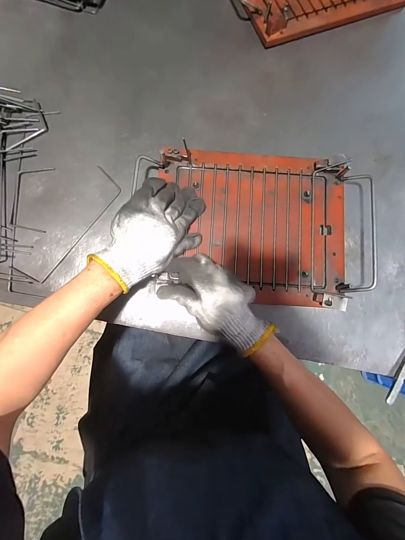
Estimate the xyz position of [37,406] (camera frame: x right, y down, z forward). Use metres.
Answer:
(-0.659, 0.544, 1.021)

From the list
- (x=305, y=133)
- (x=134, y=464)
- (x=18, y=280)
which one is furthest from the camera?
(x=305, y=133)

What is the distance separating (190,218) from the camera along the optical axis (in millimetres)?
386

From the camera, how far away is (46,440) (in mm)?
1000

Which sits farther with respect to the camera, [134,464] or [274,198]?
[274,198]

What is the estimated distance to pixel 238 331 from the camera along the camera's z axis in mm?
312

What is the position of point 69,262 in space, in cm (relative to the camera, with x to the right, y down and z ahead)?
(-21.0, -1.3, 40.4)

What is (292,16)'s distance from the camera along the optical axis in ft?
1.539

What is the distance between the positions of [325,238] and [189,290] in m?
0.238

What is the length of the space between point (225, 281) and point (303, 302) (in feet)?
0.500

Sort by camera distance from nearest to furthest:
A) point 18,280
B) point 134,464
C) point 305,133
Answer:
point 134,464 < point 18,280 < point 305,133

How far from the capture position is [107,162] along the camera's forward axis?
424 millimetres

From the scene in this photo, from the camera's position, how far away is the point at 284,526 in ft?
0.680

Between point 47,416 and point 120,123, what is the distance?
112.1 cm

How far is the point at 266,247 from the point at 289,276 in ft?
0.191

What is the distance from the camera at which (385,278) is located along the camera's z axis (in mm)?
413

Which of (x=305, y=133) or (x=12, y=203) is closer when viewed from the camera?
(x=12, y=203)

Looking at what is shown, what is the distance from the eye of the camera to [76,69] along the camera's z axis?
0.446m

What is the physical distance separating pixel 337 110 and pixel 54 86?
19.92 inches

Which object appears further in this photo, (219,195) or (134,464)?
(219,195)

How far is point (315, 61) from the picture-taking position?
1.579 ft

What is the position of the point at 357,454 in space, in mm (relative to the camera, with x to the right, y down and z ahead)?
(169, 201, 279)

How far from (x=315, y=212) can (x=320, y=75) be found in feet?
0.934
